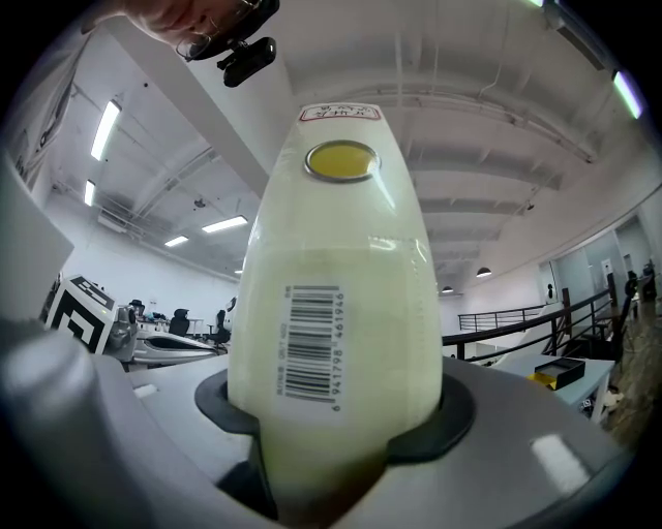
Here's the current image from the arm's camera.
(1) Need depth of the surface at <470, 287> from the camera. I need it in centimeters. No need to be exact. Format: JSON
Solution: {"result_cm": 565}
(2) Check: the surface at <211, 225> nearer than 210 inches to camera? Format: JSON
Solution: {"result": true}
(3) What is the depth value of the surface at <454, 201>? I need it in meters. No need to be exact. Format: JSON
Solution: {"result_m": 3.33}
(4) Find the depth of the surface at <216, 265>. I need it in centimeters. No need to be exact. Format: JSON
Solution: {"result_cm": 606}
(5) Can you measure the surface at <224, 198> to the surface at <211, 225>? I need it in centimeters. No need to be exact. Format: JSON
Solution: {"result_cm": 81}
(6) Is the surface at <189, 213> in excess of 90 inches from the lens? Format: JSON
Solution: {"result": true}
